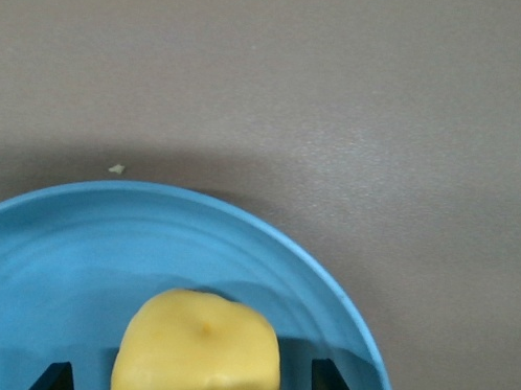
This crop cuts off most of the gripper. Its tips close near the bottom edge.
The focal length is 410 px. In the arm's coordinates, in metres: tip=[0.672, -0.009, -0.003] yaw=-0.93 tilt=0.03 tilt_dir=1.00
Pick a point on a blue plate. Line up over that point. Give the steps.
Blue plate: at (18, 285)
Spot straight below the gripper: (193, 371)
Gap right in the image ≈ -0.067 m
Gap up in the image ≈ 0.037 m
Image right, in the arm's axes = (cos(yaw), sin(yaw)) = (cos(-0.93), sin(-0.93)) = (0.598, -0.802)
Image up, in the arm's axes = (-sin(yaw), cos(yaw)) = (0.802, 0.598)
Move = gap right * image right + gap up * image up = -0.067 * (0.598, -0.802) + 0.037 * (0.802, 0.598) = (-0.010, 0.076) m
Target = tip + move = (0.672, -0.009) + (-0.010, 0.076) = (0.662, 0.067) m
Length of the move = sqrt((-0.010)^2 + 0.076^2) = 0.077 m
Lined up before moving (within 0.02 m)? 0.077 >= 0.02, so no
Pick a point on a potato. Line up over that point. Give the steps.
Potato: at (195, 389)
Spot straight below the gripper: (193, 371)
Gap right in the image ≈ 0.002 m
Gap up in the image ≈ 0.010 m (measured parallel to the ground, though from here the point appears below the landing spot)
Image right, in the arm's axes = (cos(yaw), sin(yaw)) = (cos(-0.93), sin(-0.93)) = (0.598, -0.802)
Image up, in the arm's axes = (-sin(yaw), cos(yaw)) = (0.802, 0.598)
Move = gap right * image right + gap up * image up = 0.002 * (0.598, -0.802) + 0.010 * (0.802, 0.598) = (0.009, 0.004) m
Target = tip + move = (0.672, -0.009) + (0.009, 0.004) = (0.681, -0.005) m
Length of the move = sqrt(0.009^2 + 0.004^2) = 0.010 m
Lined up before moving (within 0.02 m)? 0.010 < 0.02, so yes
